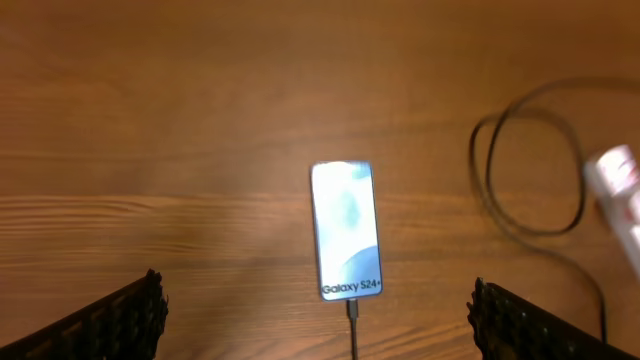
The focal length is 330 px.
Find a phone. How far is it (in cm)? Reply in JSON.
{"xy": [350, 271], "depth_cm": 37.8}
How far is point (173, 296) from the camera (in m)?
0.340
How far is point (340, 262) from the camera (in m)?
0.377
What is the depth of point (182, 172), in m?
0.357
